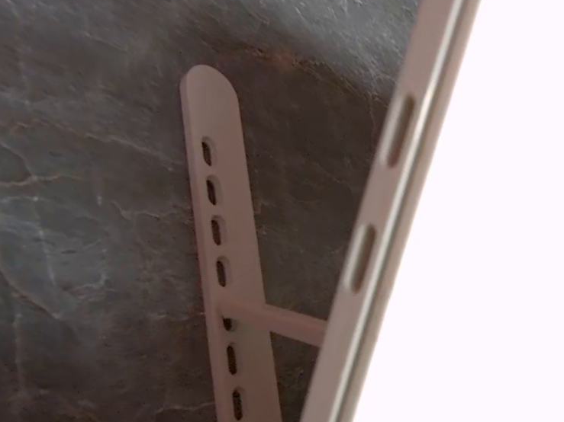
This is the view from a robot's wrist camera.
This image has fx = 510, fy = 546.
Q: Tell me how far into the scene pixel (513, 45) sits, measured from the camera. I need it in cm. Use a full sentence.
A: Measured from the camera, pixel (513, 45) is 6.1 cm away.
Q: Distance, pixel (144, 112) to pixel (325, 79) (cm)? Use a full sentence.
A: The Euclidean distance from pixel (144, 112) to pixel (325, 79) measures 10.6 cm.
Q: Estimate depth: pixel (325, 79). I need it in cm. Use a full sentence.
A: The z-distance from the camera to pixel (325, 79) is 26.5 cm.
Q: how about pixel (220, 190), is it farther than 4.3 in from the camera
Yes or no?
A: Yes.
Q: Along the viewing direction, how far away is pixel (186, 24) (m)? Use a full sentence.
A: The distance between the lens and pixel (186, 24) is 0.216 m.
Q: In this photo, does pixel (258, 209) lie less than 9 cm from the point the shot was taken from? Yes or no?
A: No.
